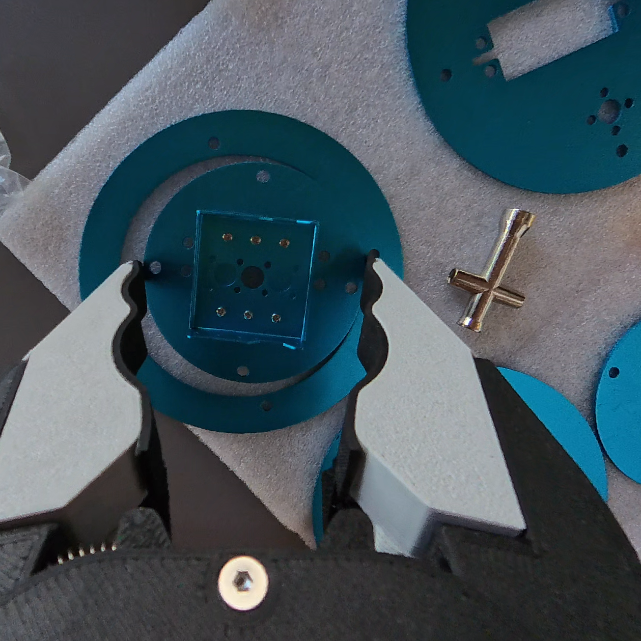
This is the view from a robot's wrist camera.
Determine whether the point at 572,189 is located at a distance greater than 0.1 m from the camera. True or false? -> true
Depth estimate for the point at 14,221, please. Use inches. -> approximately 5.2 in
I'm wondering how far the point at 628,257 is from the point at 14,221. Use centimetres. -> approximately 23.1 cm
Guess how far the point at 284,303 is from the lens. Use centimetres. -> approximately 15.1 cm
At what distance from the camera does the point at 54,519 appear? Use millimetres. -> approximately 57 mm
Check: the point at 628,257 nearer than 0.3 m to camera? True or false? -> true
